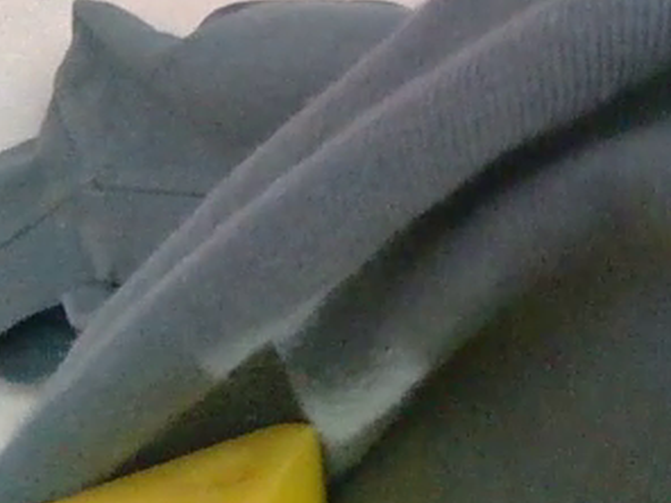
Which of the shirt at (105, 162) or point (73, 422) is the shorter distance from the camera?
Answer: point (73, 422)
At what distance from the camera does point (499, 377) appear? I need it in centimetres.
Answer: 7.7
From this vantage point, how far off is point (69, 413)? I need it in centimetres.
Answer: 8.2
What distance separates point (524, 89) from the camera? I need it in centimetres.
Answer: 6.4
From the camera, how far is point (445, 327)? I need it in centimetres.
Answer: 7.6
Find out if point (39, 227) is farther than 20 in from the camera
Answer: No.
